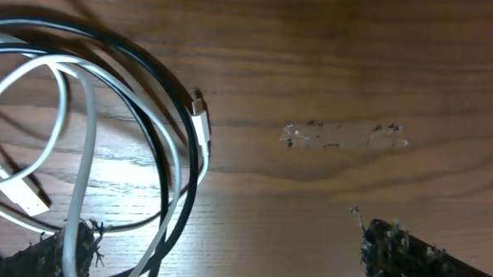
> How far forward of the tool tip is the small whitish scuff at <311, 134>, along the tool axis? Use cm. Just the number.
7.7
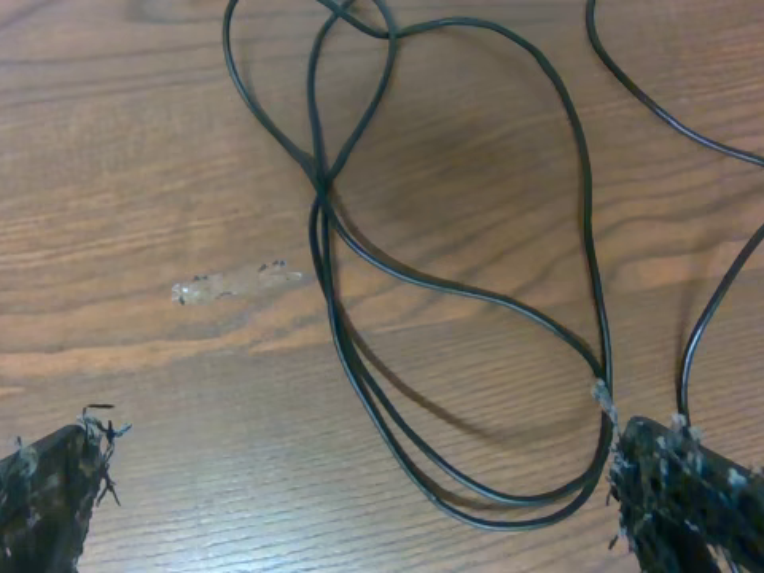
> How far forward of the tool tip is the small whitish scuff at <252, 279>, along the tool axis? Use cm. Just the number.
22.3
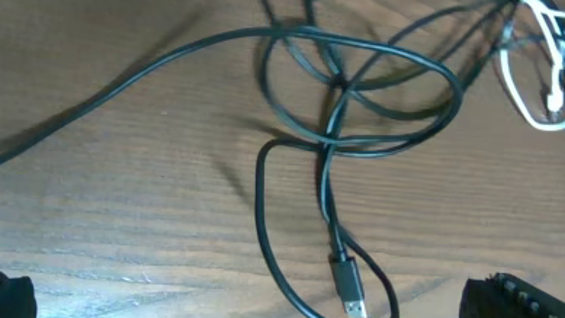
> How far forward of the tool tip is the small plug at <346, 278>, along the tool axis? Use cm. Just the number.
16.0
